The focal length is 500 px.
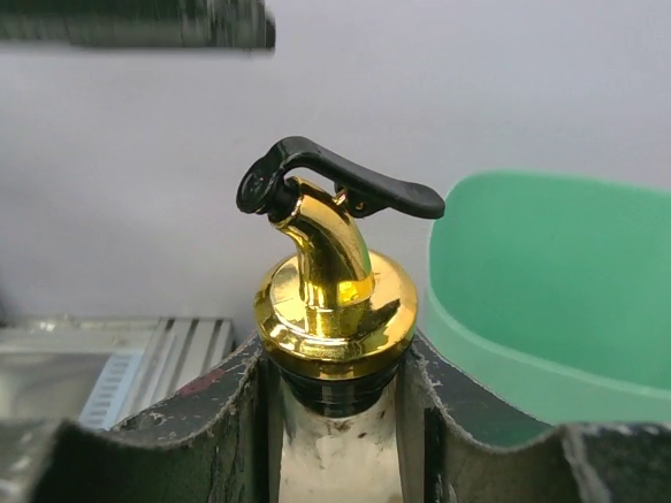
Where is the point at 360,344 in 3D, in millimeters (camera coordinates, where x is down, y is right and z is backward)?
(18, 5, -99)

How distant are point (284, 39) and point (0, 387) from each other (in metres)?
0.47

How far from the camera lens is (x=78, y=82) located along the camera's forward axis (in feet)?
1.51

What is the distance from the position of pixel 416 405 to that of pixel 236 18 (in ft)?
0.30

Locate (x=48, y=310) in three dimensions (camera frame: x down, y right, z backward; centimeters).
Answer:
(7.2, -35.0, -61.9)

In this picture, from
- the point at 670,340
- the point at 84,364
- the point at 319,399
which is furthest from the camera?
the point at 84,364

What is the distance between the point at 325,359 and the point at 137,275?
0.54 metres

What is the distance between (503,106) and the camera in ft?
1.52

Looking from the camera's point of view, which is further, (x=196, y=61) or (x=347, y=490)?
(x=196, y=61)

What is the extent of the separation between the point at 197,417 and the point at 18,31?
0.286 ft

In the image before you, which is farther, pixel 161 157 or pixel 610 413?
pixel 161 157

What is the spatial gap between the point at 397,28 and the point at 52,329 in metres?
0.52

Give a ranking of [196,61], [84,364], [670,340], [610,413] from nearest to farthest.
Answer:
[610,413], [670,340], [196,61], [84,364]

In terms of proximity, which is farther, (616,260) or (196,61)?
(196,61)

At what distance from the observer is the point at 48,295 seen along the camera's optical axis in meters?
0.61

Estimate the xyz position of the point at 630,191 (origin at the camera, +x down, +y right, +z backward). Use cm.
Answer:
(-4.6, 22.4, -36.7)

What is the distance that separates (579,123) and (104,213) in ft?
1.62

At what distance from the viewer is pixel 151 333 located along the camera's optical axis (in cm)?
60.6

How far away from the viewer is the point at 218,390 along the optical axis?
9.0 cm

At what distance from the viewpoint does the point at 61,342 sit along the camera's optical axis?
1.950 feet

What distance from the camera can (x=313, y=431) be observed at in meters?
0.12

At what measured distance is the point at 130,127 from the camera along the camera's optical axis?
1.590 ft

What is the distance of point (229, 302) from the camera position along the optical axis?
60.9 centimetres
